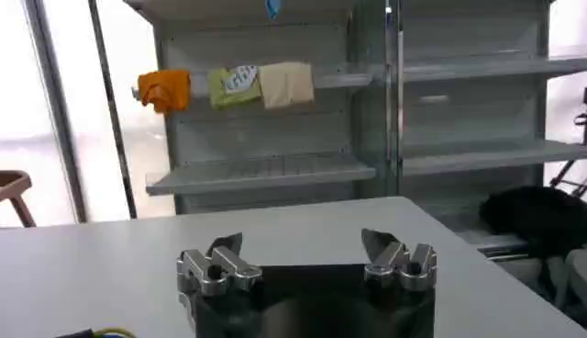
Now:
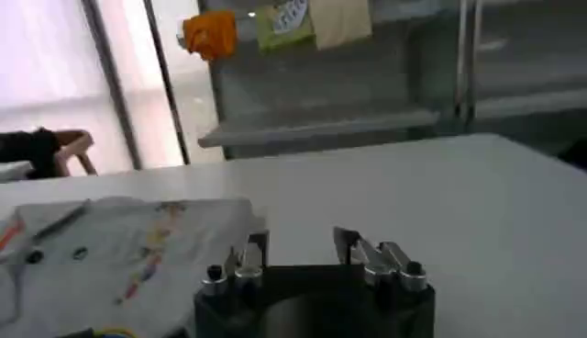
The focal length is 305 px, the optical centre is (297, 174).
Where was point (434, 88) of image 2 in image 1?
[369, 146]
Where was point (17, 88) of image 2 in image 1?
out of view
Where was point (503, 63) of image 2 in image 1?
[426, 127]
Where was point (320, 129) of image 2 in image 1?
[266, 181]
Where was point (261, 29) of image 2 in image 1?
[214, 89]
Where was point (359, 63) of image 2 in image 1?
[305, 120]
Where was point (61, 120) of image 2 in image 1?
out of view
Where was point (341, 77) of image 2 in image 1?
[290, 131]
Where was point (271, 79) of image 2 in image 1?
[224, 130]
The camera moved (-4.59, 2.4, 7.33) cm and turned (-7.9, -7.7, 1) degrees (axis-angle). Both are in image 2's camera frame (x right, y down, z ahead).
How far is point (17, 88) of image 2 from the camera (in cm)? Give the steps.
Same point in image 1: out of view, so can't triangulate
Depth by eye ≈ 191.9 cm
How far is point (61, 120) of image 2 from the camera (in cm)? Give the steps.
Same point in image 1: out of view, so can't triangulate
Depth by eye ≈ 197.2 cm
